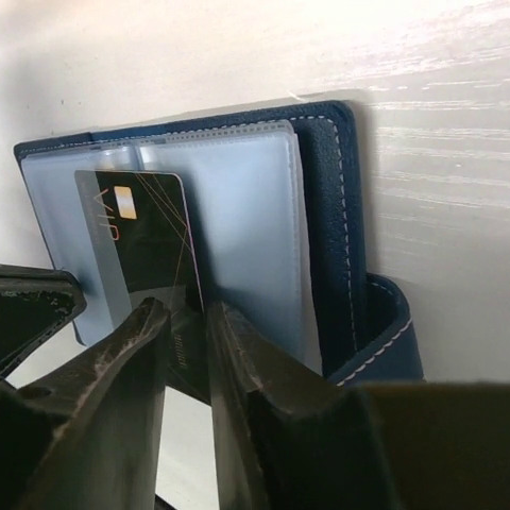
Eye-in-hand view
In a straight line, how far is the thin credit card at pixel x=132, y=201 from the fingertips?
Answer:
That's about 4.0cm.
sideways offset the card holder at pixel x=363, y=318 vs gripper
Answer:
4.4cm to the right, approximately.
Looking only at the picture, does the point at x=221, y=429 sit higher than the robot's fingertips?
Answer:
No.
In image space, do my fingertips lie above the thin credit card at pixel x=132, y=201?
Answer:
No.
